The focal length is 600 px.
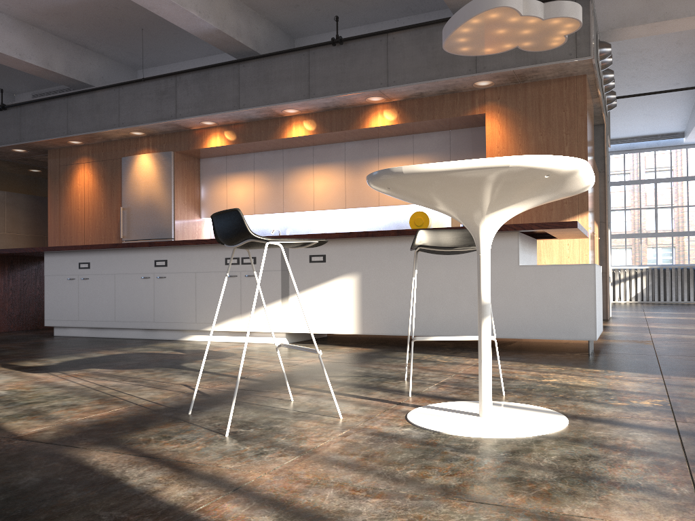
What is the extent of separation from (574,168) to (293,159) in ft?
22.2

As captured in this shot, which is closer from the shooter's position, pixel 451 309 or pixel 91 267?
pixel 451 309

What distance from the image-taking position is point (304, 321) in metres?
5.25

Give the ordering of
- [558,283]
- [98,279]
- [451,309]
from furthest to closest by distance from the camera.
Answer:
[98,279] > [451,309] > [558,283]

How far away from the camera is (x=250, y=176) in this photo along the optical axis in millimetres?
8679

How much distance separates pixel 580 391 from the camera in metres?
2.93

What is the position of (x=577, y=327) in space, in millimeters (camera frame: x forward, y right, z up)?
(4345, 1476, -388)

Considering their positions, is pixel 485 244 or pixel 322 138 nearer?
pixel 485 244

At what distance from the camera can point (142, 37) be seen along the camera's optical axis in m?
8.31

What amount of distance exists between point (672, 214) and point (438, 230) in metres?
13.0

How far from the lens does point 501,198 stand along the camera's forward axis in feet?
7.12

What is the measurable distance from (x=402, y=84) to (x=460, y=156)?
1.27 m

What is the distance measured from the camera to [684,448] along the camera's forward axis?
1912mm

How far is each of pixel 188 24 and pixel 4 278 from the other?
12.3ft

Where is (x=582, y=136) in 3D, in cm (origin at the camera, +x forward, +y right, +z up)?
(634, 221, 145)

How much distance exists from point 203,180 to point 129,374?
5.82 meters

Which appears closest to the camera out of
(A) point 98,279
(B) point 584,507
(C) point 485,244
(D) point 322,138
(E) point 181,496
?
(B) point 584,507

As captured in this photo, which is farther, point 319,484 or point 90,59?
point 90,59

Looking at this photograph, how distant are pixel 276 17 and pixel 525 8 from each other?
13.2ft

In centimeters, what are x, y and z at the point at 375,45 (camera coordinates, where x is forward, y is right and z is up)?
(678, 3, 257)

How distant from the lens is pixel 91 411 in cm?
258

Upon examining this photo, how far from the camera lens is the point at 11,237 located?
1015 cm

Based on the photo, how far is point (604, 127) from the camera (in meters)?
8.35
